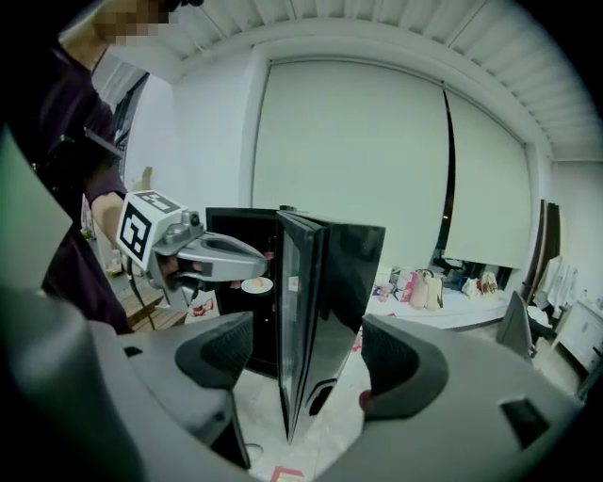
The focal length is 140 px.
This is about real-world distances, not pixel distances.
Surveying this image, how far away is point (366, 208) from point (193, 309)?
136.7cm

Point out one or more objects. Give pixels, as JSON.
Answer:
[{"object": "open door", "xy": [324, 310]}]

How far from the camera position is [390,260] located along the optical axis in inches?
44.99

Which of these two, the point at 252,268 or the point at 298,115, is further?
the point at 298,115

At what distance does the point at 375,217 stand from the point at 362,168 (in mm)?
397

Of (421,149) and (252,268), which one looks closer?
(252,268)

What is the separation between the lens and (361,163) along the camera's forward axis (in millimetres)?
965

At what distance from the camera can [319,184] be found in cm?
104.7

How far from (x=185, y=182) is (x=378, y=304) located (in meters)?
2.010

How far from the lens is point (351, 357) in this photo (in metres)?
0.590

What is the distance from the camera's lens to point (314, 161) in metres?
1.006

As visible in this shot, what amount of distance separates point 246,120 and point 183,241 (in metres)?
1.186

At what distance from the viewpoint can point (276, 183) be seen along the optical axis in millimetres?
1079

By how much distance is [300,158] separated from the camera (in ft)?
3.320

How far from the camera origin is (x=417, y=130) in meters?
0.806

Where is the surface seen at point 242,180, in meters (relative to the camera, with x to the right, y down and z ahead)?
(-0.470, -0.478, 0.976)

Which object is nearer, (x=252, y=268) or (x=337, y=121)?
(x=252, y=268)

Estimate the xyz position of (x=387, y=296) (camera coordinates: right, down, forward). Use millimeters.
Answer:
(675, 431, 1028)
